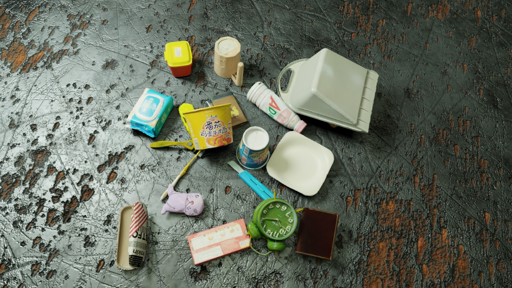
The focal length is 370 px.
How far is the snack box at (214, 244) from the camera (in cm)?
94.3
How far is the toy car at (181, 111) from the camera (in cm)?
108.0
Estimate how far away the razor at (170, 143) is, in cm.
104.4
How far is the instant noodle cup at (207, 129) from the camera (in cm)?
100.9
